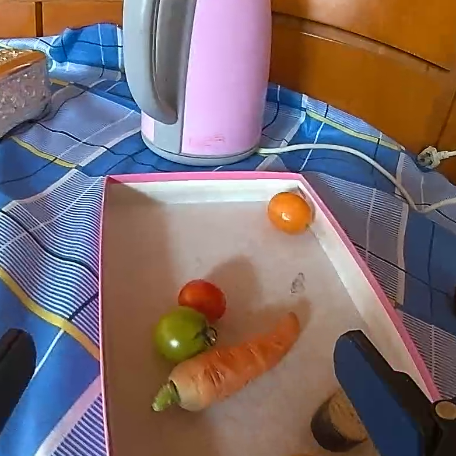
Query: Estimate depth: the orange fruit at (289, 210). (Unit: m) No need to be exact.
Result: 0.29 metres.
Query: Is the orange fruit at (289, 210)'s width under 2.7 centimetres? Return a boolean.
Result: False
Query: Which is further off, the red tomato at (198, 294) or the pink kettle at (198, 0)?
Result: The pink kettle.
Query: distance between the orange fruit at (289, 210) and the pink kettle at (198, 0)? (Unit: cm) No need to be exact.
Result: 20 centimetres.
